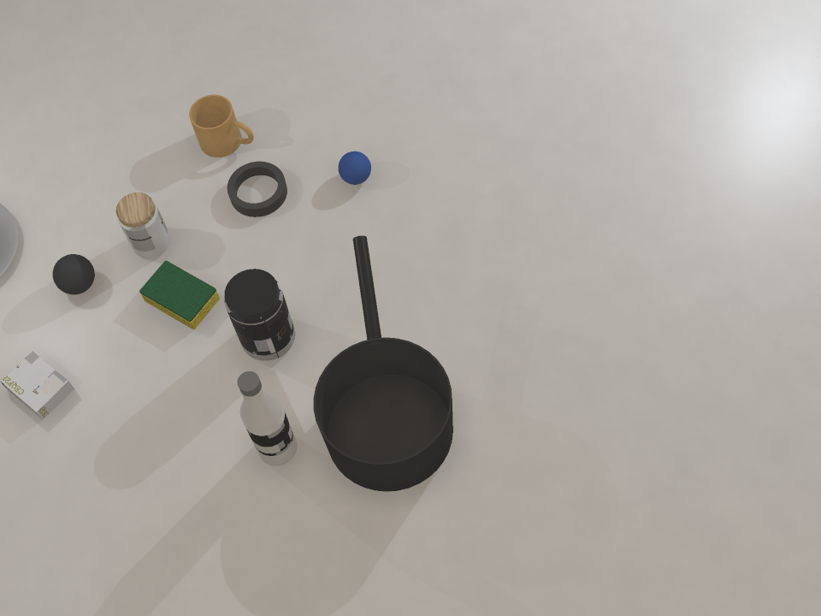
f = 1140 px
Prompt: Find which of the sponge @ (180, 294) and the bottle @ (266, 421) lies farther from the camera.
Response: The sponge

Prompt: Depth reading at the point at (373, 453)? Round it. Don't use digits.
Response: One hundred seventy-two centimetres

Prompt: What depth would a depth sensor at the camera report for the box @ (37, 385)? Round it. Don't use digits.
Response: One hundred seventy-eight centimetres

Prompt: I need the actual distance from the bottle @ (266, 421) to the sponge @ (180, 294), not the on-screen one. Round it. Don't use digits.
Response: Thirty-five centimetres

